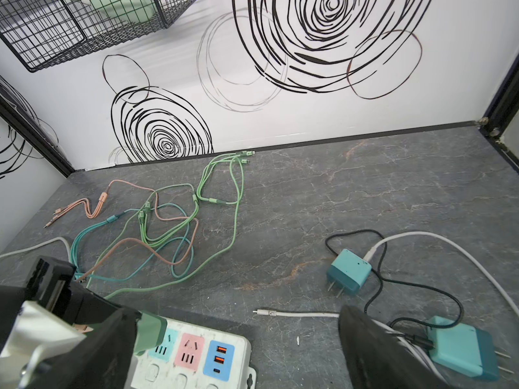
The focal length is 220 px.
How should I move, left or right, to get my gripper in line with the small white blue-socketed power strip?
left

Gripper vs the small white blue-socketed power strip in the camera picture: move up or move down to point straight at it?
down

